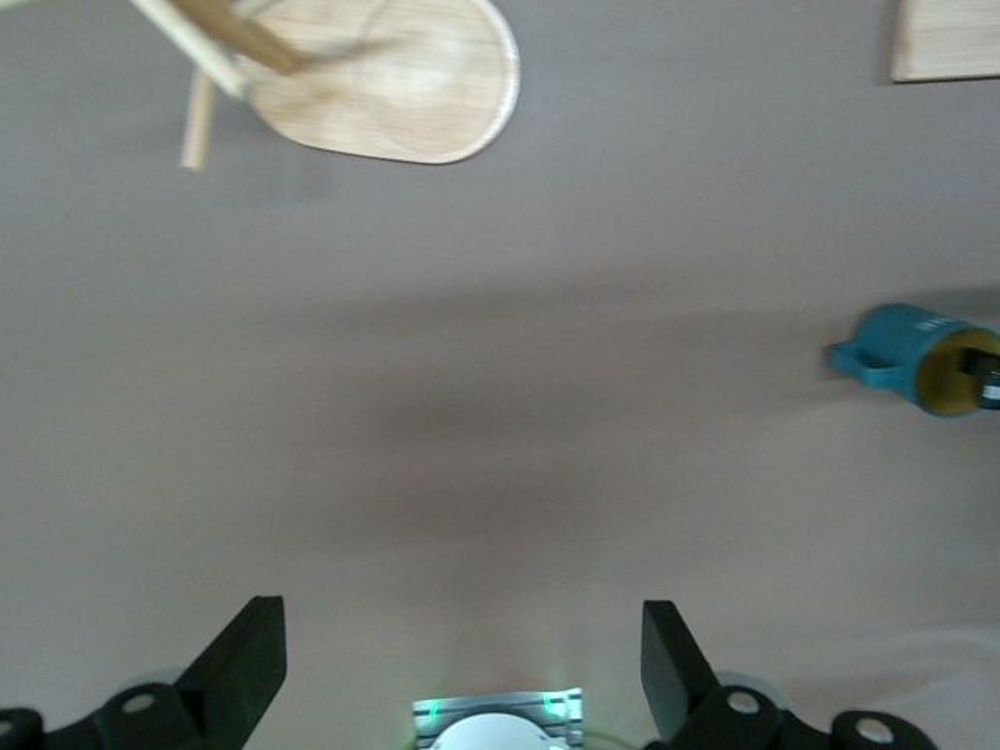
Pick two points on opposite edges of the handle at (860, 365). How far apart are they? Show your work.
Actual size ~ 6.8 cm
Edge pixels: (831, 351), (900, 384)
Size in pixels = sqrt((900 - 831)**2 + (384 - 351)**2) = 76 px
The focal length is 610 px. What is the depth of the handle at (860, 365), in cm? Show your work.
Depth = focal length * actual size / size in pixels = 610 * 6.8 / 76 = 54.6 cm
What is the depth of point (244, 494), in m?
0.60
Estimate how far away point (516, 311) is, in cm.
54.8
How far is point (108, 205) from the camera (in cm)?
50.5
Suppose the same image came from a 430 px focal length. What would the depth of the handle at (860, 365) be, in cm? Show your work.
Depth = focal length * actual size / size in pixels = 430 * 6.8 / 76 = 38.5 cm
